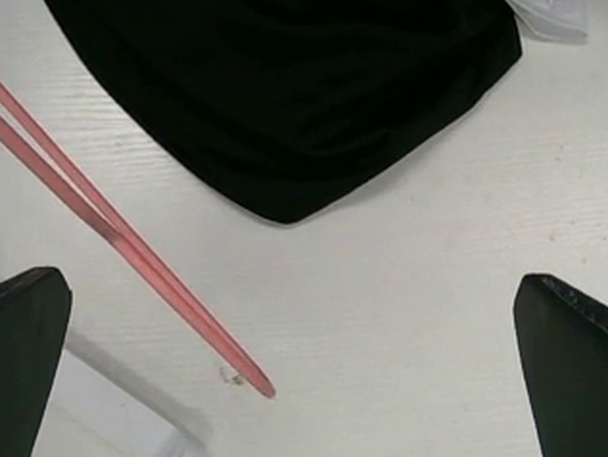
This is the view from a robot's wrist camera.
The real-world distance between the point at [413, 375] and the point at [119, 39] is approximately 27.6 centimeters.
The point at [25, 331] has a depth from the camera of 13.2 centimeters.
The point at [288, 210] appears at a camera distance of 46.5 centimeters.
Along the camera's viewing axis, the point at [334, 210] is 47.8 centimeters out.
